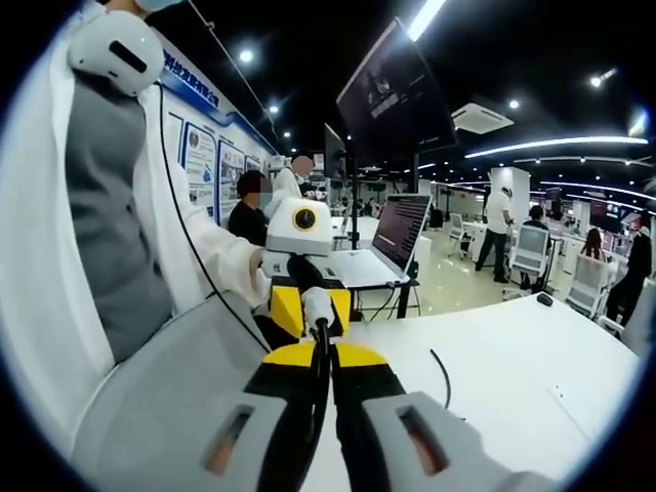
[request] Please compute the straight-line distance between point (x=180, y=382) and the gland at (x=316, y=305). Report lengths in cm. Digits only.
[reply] 20.4
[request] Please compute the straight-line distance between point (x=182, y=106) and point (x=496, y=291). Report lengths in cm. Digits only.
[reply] 436.4
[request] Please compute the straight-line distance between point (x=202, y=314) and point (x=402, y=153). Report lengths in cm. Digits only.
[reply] 61.7
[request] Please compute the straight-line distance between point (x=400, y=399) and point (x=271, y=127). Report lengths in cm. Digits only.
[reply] 456.2
